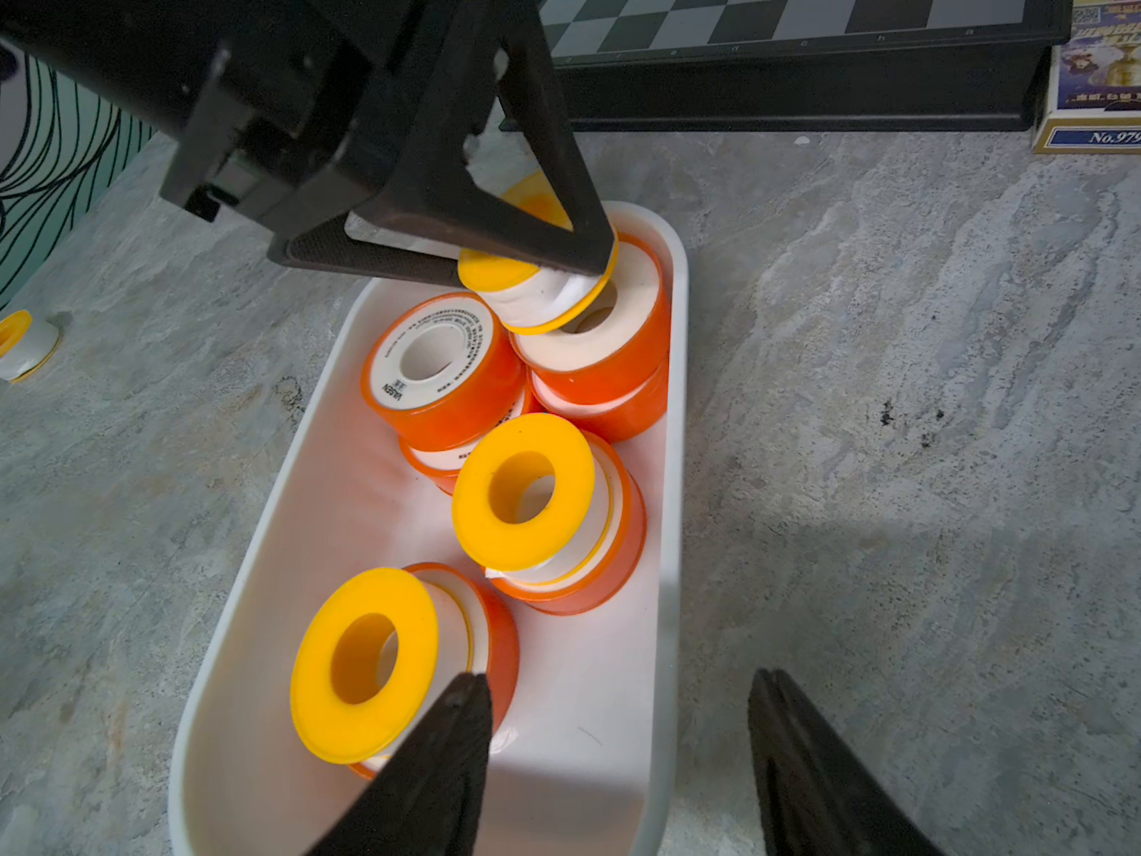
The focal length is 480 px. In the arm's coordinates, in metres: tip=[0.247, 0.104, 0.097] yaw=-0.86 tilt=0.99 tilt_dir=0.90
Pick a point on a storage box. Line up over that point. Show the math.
Storage box: at (1129, 84)
Going straight down, the gripper lands at: (645, 699)
Error right in the picture ≈ 0.229 m
Error up in the picture ≈ 0.241 m
Picture right, in the arm's axes = (cos(yaw), sin(yaw)) = (cos(-0.86), sin(-0.86)) = (0.652, -0.758)
Picture up, in the arm's axes = (-sin(yaw), cos(yaw)) = (0.758, 0.652)
Move = error right × picture right + error up × picture up = 0.229 × (0.652, -0.758) + 0.241 × (0.758, 0.652) = (0.332, -0.016) m
New position = tip + move = (0.247, 0.104) + (0.332, -0.016) = (0.579, 0.088) m
Distance to move = √(0.332² + (-0.016)²) = 0.332 m
Lined up to begin with (within 0.02 m)? 0.332 ≥ 0.02, so no
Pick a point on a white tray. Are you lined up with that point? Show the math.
White tray: at (582, 747)
Going straight down, the gripper lands at: (645, 699)
Error right in the picture ≈ -0.037 m
Error up in the picture ≈ -0.014 m
Picture right, in the arm's axes = (cos(yaw), sin(yaw)) = (cos(-0.86), sin(-0.86)) = (0.652, -0.758)
Picture up, in the arm's axes = (-sin(yaw), cos(yaw)) = (0.758, 0.652)
Move = error right × picture right + error up × picture up = -0.037 × (0.652, -0.758) + (-0.014) × (0.758, 0.652) = (-0.035, 0.019) m
New position = tip + move = (0.247, 0.104) + (-0.035, 0.019) = (0.212, 0.123) m
Distance to move = √((-0.035)² + 0.019²) = 0.040 m
Lined up (within 0.02 m)? 0.040 ≥ 0.02, so no
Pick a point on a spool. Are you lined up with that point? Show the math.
Spool: at (445, 381)
Going straight down, the gripper lands at: (645, 699)
Error right in the picture ≈ -0.086 m
Error up in the picture ≈ 0.110 m
Picture right, in the arm's axes = (cos(yaw), sin(yaw)) = (cos(-0.86), sin(-0.86)) = (0.652, -0.758)
Picture up, in the arm's axes = (-sin(yaw), cos(yaw)) = (0.758, 0.652)
Move = error right × picture right + error up × picture up = -0.086 × (0.652, -0.758) + 0.110 × (0.758, 0.652) = (0.027, 0.137) m
New position = tip + move = (0.247, 0.104) + (0.027, 0.137) = (0.274, 0.241) m
Distance to move = √(0.027² + 0.137²) = 0.140 m
Lined up (within 0.02 m)? 0.140 ≥ 0.02, so no
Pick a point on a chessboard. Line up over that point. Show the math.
Chessboard: at (592, 28)
Going straight down, the gripper lands at: (645, 699)
Error right in the picture ≈ -0.036 m
Error up in the picture ≈ 0.395 m
Picture right, in the arm's axes = (cos(yaw), sin(yaw)) = (cos(-0.86), sin(-0.86)) = (0.652, -0.758)
Picture up, in the arm's axes = (-sin(yaw), cos(yaw)) = (0.758, 0.652)
Move = error right × picture right + error up × picture up = -0.036 × (0.652, -0.758) + 0.395 × (0.758, 0.652) = (0.276, 0.285) m
New position = tip + move = (0.247, 0.104) + (0.276, 0.285) = (0.523, 0.389) m
Distance to move = √(0.276² + 0.285²) = 0.397 m
Lined up to begin with (within 0.02 m)? 0.397 ≥ 0.02, so no
